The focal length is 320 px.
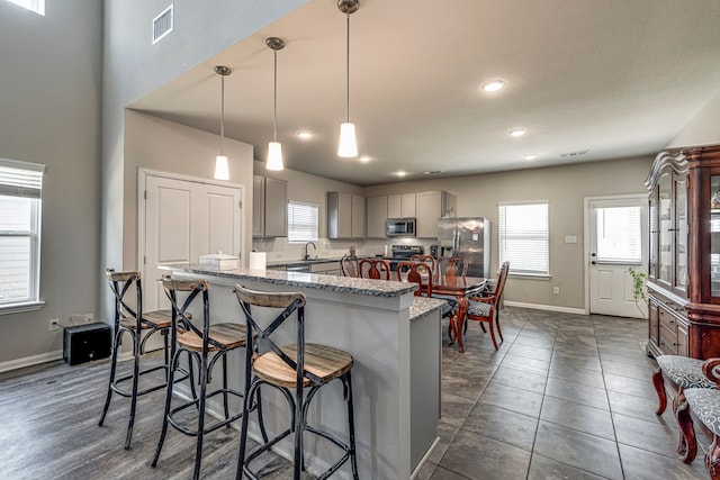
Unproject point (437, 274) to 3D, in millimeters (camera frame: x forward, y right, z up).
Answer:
(4566, 1101, -498)

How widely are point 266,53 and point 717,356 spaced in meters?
3.79

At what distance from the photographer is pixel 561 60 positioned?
230cm

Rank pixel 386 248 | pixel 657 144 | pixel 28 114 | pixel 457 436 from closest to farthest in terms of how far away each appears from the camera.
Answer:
pixel 457 436 → pixel 28 114 → pixel 657 144 → pixel 386 248

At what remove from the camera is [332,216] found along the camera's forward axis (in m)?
6.65

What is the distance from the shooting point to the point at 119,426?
219 centimetres

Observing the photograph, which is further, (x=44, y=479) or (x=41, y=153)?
(x=41, y=153)

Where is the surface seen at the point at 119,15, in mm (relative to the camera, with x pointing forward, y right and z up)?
(3469, -2607, 2442)

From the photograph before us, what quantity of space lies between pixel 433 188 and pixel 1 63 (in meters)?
6.35

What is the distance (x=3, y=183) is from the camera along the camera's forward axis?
305cm

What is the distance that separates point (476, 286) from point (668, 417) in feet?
6.27

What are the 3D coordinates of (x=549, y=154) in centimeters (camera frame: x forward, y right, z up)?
(489, 290, 131)

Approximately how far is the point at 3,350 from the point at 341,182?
18.4 ft

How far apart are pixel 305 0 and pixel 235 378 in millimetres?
2375

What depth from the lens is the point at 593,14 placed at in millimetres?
1830

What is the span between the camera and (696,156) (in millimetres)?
2350

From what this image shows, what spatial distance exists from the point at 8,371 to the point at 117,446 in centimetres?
214

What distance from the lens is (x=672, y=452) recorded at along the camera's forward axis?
6.30 feet

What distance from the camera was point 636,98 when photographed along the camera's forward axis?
116 inches

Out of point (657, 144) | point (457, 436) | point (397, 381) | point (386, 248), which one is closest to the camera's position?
point (397, 381)

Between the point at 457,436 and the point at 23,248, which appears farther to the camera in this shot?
the point at 23,248

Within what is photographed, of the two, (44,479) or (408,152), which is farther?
(408,152)

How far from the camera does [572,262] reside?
5.57 meters
